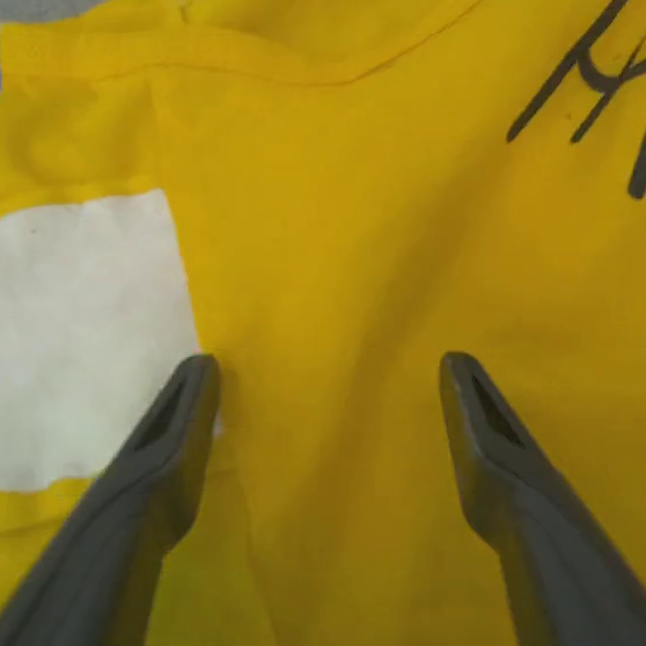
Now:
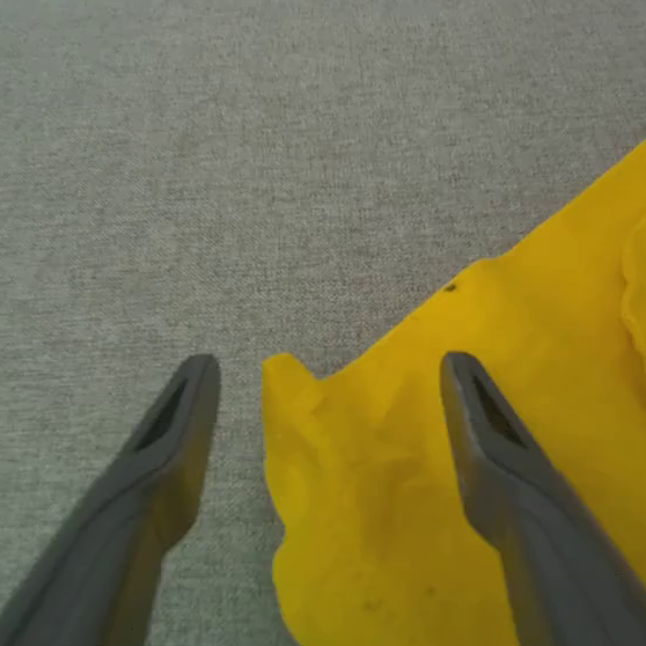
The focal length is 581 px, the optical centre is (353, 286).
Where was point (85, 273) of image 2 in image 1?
out of view
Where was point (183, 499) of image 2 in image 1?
on the gripper
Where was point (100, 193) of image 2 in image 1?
out of view
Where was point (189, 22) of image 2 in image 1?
out of view
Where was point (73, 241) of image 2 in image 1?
out of view
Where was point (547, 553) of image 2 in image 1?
on the gripper
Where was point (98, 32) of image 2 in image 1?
out of view
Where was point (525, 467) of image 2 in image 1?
on the gripper
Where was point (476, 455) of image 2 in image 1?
on the gripper
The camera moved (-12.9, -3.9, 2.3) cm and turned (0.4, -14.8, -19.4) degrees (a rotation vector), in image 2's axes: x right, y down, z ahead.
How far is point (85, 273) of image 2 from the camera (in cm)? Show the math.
Same point in image 1: out of view, so can't triangulate
Depth by eye ≈ 15.2 cm
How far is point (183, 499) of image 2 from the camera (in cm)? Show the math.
Same point in image 1: it moves with the camera, so can't triangulate
Depth by eye ≈ 8.6 cm
